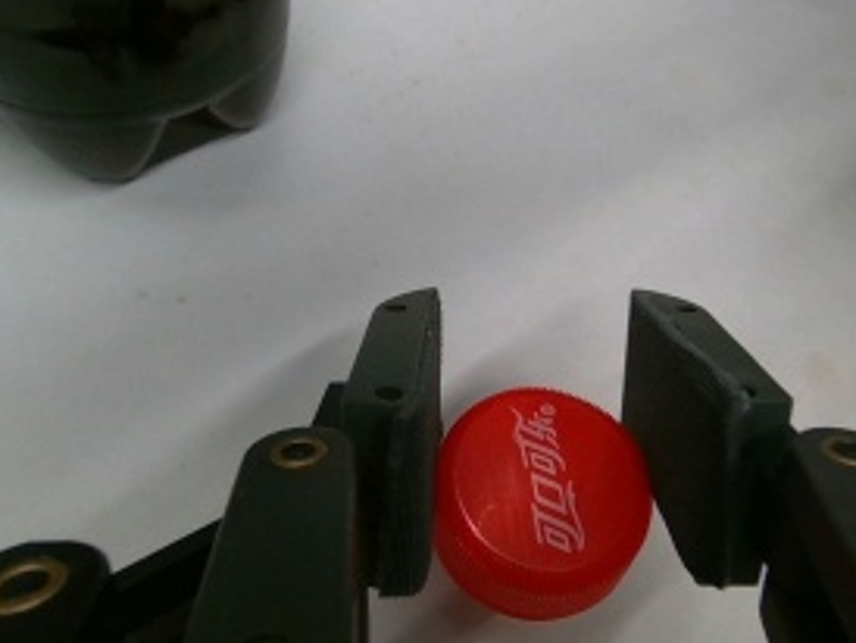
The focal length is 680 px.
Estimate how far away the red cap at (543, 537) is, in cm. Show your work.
True size ≈ 2.9 cm
Endpoints: (543, 391), (543, 619)
Size in the image = 619 − 391 = 228 px
Depth = focal length × true size ÷ size in the image = 680 × 2.9 ÷ 228 = 8.6 cm
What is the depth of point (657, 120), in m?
0.153
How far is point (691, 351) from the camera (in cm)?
8.5
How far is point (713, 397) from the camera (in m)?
0.078
